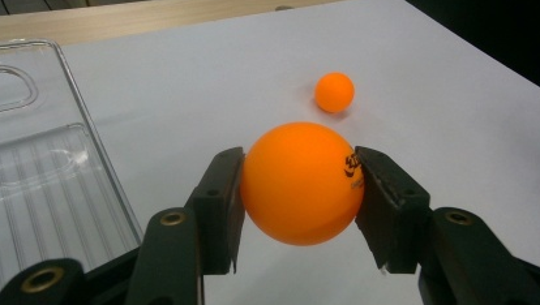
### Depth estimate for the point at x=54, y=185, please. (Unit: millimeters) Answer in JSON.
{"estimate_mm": 193}

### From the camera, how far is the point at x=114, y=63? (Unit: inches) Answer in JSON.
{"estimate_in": 10.8}

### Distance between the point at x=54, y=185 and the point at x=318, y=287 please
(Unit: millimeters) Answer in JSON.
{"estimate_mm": 194}

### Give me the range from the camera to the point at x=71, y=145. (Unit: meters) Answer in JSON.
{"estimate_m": 0.213}

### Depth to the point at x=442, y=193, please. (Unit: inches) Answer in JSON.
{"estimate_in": 10.5}

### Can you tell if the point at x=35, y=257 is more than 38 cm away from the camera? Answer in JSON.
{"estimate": false}

